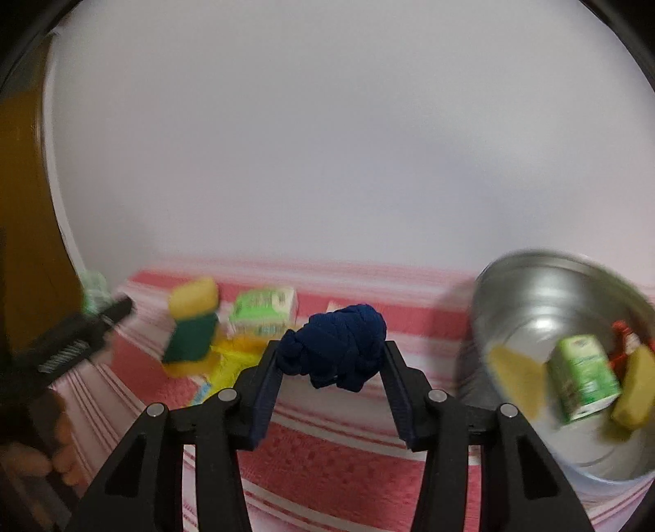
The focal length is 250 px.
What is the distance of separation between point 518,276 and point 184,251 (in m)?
0.60

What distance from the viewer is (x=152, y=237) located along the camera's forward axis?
0.52 metres

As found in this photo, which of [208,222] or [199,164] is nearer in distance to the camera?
[199,164]

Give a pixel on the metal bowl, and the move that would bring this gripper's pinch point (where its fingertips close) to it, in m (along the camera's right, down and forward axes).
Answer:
[528,287], offset (0.219, -0.025, 0.082)

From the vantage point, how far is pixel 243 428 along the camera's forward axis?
66 mm

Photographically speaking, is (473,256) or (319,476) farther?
(473,256)

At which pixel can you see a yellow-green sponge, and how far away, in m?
(193, 323), 0.236 m

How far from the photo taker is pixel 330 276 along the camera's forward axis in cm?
33.9

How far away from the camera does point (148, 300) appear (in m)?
0.34

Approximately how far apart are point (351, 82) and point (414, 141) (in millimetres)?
110

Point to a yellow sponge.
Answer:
(635, 393)

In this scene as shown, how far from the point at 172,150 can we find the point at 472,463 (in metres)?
0.60

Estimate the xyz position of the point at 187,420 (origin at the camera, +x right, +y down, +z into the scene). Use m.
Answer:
(-0.047, 0.049, 0.066)

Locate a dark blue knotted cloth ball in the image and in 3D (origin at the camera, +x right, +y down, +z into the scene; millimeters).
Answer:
(336, 352), at (4, 32, 105)

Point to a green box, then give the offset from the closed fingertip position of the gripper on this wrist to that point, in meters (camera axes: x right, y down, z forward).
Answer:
[262, 307], offset (-0.068, -0.004, 0.128)

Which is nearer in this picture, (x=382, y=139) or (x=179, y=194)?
(x=382, y=139)

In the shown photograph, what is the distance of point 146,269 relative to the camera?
0.47 meters

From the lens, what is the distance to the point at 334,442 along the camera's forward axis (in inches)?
5.78

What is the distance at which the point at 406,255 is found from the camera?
343mm

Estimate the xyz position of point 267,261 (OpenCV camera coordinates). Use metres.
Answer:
(-0.098, -0.025, 0.409)

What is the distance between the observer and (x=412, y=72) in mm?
214

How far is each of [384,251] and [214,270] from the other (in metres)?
0.28

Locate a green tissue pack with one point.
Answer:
(581,377)
